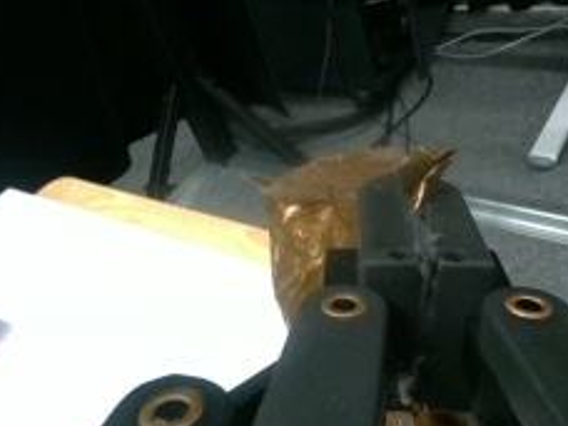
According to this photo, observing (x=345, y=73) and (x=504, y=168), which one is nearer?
(x=504, y=168)

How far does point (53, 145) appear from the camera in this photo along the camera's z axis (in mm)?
1434

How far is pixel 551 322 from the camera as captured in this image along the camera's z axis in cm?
6.6

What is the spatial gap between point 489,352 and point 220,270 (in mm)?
394

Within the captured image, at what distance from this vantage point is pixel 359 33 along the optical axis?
59.96 inches

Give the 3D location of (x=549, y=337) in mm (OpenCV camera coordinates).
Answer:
(33, 15, 63)

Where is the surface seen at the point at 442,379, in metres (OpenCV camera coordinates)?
(0.024, 0.026, 0.081)

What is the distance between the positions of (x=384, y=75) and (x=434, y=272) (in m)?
1.662

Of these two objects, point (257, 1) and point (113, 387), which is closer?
point (113, 387)

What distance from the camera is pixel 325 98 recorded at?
179.4cm

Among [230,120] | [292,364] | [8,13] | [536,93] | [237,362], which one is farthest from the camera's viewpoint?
[230,120]

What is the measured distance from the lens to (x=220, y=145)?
1714 mm

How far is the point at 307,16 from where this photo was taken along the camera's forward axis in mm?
1435

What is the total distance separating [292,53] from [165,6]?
355 millimetres

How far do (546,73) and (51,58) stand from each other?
54.82 inches

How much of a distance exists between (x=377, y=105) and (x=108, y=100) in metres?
0.801

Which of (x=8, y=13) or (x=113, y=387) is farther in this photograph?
(x=8, y=13)

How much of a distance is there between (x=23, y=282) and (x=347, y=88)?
4.416 feet

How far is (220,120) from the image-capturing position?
66.45 inches

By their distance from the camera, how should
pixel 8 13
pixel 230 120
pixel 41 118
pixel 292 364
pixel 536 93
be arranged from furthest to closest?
pixel 230 120 → pixel 536 93 → pixel 41 118 → pixel 8 13 → pixel 292 364

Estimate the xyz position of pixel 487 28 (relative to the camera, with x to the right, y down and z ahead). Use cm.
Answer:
(74.5, -67.6, 188.6)

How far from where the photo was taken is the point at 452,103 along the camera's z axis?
5.309 feet

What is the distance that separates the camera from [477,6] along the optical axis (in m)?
1.971
